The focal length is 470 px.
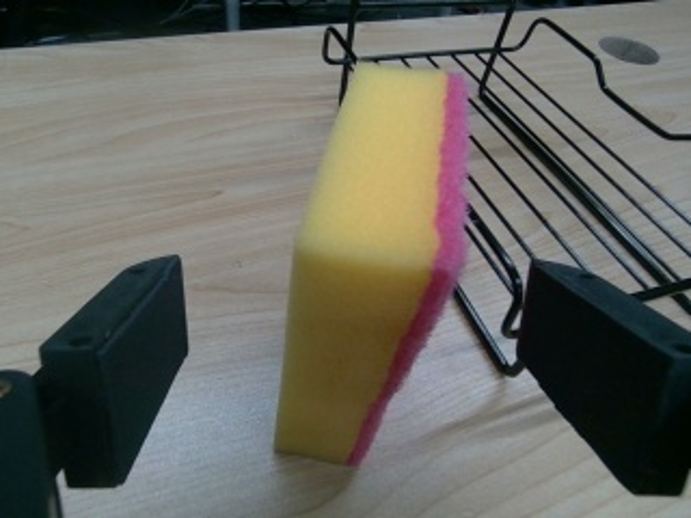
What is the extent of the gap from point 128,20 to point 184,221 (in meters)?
1.462

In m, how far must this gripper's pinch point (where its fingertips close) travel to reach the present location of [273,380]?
0.081

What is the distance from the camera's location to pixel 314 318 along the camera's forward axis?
9.7cm

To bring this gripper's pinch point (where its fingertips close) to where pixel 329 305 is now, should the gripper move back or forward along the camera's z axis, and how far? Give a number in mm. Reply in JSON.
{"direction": "back", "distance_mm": 21}

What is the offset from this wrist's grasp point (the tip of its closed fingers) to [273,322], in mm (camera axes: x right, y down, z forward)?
(-31, 19, 81)

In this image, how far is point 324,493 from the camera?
0.513 feet

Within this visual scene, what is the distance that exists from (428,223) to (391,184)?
0.040 ft

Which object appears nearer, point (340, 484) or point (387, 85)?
point (387, 85)

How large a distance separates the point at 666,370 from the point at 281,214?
189mm

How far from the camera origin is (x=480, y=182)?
0.276 meters

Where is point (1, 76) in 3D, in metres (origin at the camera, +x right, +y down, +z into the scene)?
(-0.221, -0.117, 0.281)

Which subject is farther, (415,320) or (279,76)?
(279,76)

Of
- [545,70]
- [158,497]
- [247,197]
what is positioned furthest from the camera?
[545,70]

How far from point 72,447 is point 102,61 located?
0.317 m

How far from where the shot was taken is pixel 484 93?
13.22 inches

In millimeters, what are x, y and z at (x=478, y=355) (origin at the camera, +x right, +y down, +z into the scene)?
(55, 40, 200)

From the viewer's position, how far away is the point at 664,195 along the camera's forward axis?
0.953 feet

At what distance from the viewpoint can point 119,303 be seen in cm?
7.6

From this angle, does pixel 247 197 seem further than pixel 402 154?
Yes

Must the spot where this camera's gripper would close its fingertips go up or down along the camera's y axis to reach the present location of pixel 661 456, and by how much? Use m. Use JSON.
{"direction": "down", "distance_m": 0.021}

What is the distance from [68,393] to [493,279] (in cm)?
19.8

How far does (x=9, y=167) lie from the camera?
0.758 ft

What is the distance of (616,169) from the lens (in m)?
0.302

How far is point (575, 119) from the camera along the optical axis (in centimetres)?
32.9

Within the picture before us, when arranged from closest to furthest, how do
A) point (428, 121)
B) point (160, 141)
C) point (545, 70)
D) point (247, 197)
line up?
1. point (428, 121)
2. point (247, 197)
3. point (160, 141)
4. point (545, 70)

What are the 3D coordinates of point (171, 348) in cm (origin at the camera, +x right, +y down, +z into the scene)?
(-3.5, 1.8, 9.1)

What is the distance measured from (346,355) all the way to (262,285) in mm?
107
